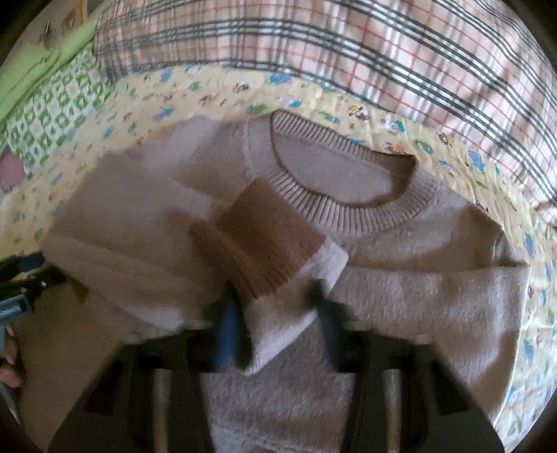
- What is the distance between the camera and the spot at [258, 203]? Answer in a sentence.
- Measured from the camera, the spot at [258, 203] is 13.1 cm away.
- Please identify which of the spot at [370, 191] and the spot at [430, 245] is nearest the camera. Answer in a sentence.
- When the spot at [370, 191] and the spot at [430, 245] are compared by distance to the camera, the closer is the spot at [430, 245].
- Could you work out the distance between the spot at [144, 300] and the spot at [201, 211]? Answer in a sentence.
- Measured point to point, the spot at [144, 300] and the spot at [201, 211] are 7.7 cm apart.
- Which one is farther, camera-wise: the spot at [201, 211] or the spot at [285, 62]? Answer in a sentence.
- In this photo, of the spot at [201, 211] and the spot at [285, 62], the more distant one is the spot at [285, 62].
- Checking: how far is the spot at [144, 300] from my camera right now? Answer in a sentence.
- In this image, the depth of the spot at [144, 300] is roughly 11.6 cm.
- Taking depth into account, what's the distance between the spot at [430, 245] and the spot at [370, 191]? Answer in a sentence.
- The spot at [430, 245] and the spot at [370, 191] sit about 7.2 cm from each other.
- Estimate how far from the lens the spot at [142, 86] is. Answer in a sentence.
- The distance between the lens and the spot at [142, 86] is 30.3 cm.
